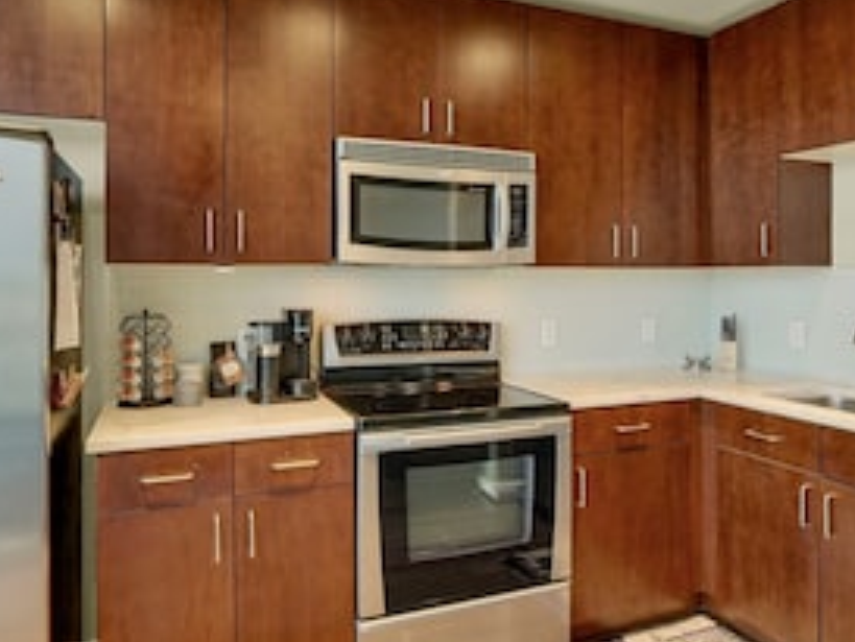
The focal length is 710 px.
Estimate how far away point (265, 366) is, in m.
2.551
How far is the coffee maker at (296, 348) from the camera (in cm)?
263.9
